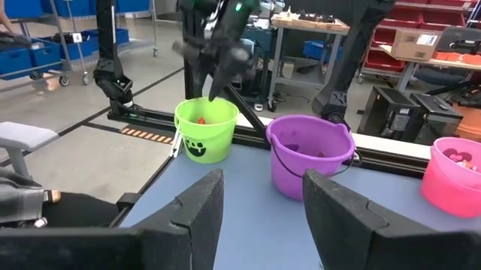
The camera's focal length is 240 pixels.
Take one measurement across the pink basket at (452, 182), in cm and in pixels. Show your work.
Physical size ≈ 16.8 cm
Opposite edges: (450, 137), (450, 213)
Apparent size = 213 − 137 = 76 px
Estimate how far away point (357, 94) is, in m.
3.516
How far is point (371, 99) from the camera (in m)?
2.272
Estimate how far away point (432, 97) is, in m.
2.088
